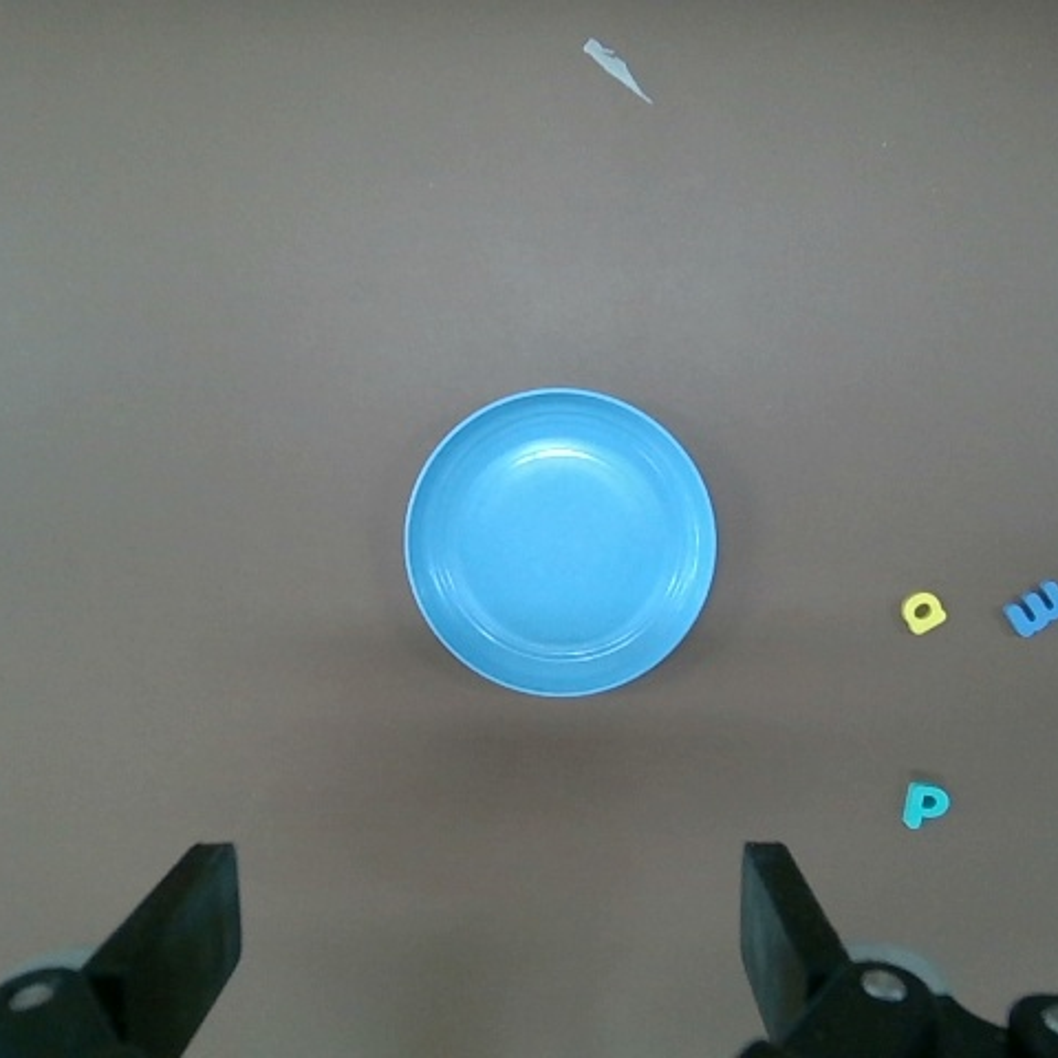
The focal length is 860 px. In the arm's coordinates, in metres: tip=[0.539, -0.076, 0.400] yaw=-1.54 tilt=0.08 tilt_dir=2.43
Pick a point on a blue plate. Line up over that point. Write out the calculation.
Blue plate: pixel (563, 523)
Going straight down, the gripper lands at: (564, 543)
Error right in the image ≈ 0.000 m
Error up in the image ≈ 0.013 m
Image right, in the arm's axes = (cos(yaw), sin(yaw)) = (cos(-1.54), sin(-1.54)) = (0.031, -1.000)
Image up, in the arm's axes = (-sin(yaw), cos(yaw)) = (1.000, 0.031)
Move = error right * image right + error up * image up = 0.000 * (0.031, -1.000) + 0.013 * (1.000, 0.031) = (0.013, 0.000) m
Target = tip + move = (0.539, -0.076) + (0.013, 0.000) = (0.552, -0.076) m
Distance to move = sqrt(0.013^2 + 0.000^2) = 0.013 m
Lined up before the move (within 0.02 m)? 0.013 < 0.02, so yes
